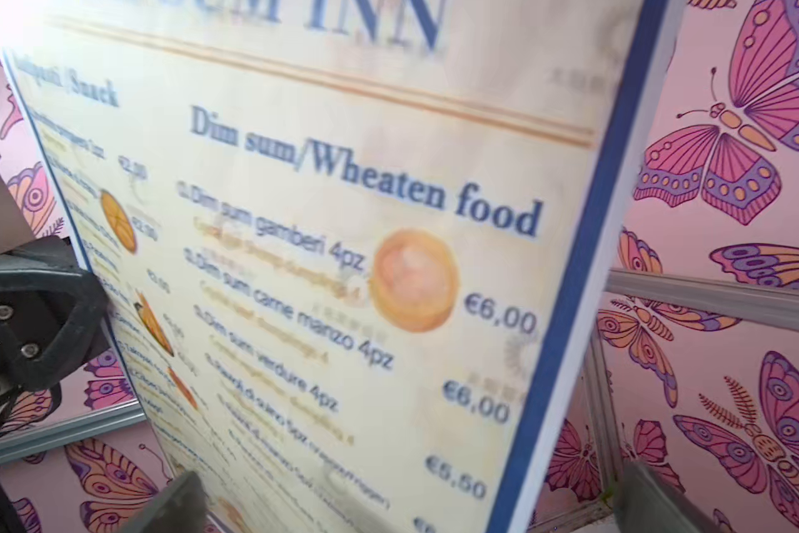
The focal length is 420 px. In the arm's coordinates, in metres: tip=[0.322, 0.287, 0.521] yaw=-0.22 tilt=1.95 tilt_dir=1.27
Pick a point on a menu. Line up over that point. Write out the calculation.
Menu: pixel (333, 87)
Spot straight below the gripper: (415, 494)
Error right in the image ≈ 0.003 m
Error up in the image ≈ -0.023 m (as if seen from straight overhead; perspective puts the point's pixel above the landing spot)
Image right, in the arm's axes = (cos(yaw), sin(yaw)) = (cos(-0.22), sin(-0.22)) = (0.976, -0.218)
Image up, in the arm's axes = (-sin(yaw), cos(yaw)) = (0.218, 0.976)
Move = error right × image right + error up × image up = 0.003 × (0.976, -0.218) + (-0.023) × (0.218, 0.976) = (-0.002, -0.023) m
Target = tip + move = (0.322, 0.287) + (-0.002, -0.023) = (0.320, 0.264) m
Length of the move = √((-0.002)² + (-0.023)²) = 0.023 m
Lined up to begin with (within 0.02 m)? 0.023 ≥ 0.02, so no
